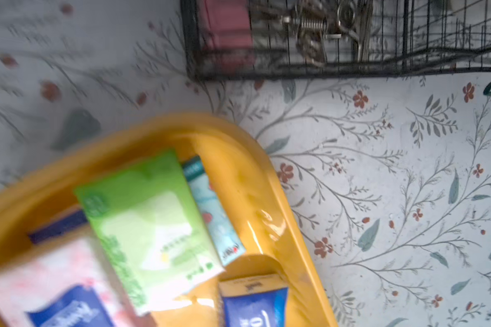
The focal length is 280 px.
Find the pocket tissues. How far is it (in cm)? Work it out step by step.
Location: (151, 228)
Endpoints: (124, 169), (178, 296)
Span in pixels = sqrt((178 - 124)^2 + (296 - 169)^2) = 138 px
Physical span ≈ 7.0 cm
Distance from the camera = focal length * physical span / span in pixels = 280 * 7.0 / 138 = 14.2 cm
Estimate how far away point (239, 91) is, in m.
0.207
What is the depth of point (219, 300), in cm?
21.0
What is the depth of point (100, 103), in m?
0.181
